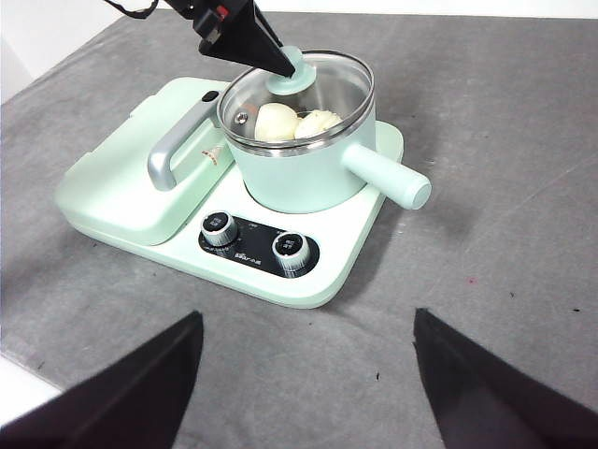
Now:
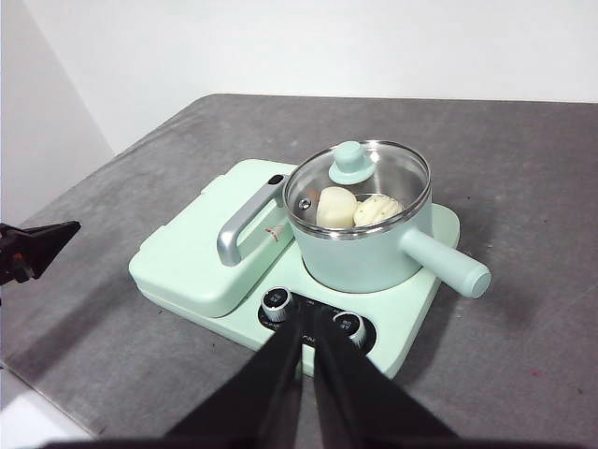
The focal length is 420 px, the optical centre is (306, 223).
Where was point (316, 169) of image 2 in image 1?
[254, 84]
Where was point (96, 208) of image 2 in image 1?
[15, 139]
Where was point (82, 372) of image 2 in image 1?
[14, 310]
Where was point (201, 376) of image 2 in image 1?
[143, 306]
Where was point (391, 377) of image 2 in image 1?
[334, 292]
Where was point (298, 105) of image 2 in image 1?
hidden
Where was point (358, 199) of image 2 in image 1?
[299, 115]
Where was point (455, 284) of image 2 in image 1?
[396, 196]
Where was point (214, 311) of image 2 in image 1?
[151, 238]
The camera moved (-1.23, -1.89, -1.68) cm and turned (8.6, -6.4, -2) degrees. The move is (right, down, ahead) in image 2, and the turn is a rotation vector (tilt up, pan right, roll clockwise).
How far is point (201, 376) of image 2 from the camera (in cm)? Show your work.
In image 1: (143, 306)
Lens distortion: small
Without the rotation = (143, 306) rotated by (-8.6, 6.4, 2) degrees = (186, 365)
Disparity in x = 186 - 201 = -15 px
Pixels from centre = 186 - 306 = -120 px
Depth = (focal length · move right - pixels from centre · move ahead) / disparity = (420 · (-1.23) - (-120) · (-1.68)) / (-15) = (-516.6 - 201.6) / (-15) = -718.2 / (-15) = 47.9 cm
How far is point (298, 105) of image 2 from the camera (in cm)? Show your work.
In image 1: hidden, so can't triangulate
Estimated depth ≈ 98.0 cm
